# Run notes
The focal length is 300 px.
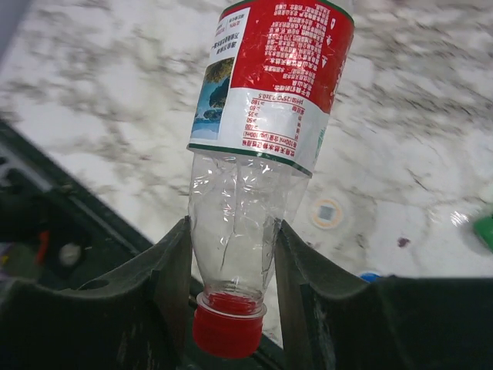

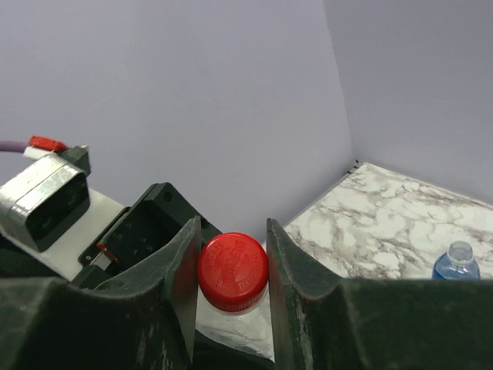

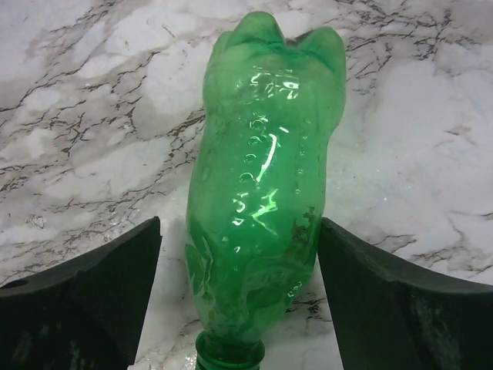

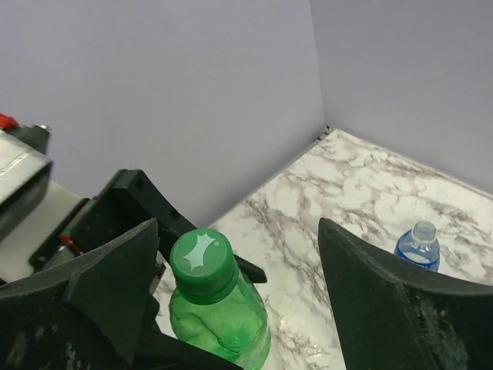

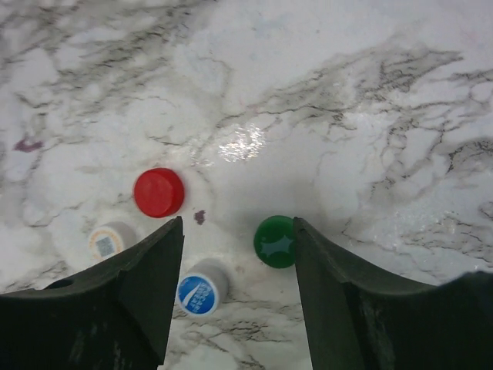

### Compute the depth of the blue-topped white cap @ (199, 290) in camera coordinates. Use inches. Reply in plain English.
The depth is 7.3 inches.

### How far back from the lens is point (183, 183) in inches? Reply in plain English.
Estimated at 7.8 inches.

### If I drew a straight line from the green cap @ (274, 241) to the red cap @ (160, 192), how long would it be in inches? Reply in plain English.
3.1 inches

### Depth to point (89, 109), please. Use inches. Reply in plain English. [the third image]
Estimated at 6.9 inches.

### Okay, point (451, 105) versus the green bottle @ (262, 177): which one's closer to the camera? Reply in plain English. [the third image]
Pretty sure it's the green bottle @ (262, 177).

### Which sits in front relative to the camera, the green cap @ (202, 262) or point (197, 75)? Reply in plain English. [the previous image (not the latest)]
The green cap @ (202, 262), by the look of it.

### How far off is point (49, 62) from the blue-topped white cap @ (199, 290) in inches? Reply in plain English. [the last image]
Close to 7.6 inches.

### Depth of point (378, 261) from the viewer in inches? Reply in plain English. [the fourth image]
3.5 inches, roughly.

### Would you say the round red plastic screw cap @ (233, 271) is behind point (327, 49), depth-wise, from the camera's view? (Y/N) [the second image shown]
N.

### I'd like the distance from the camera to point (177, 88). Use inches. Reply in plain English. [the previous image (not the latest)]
23.5 inches, roughly.

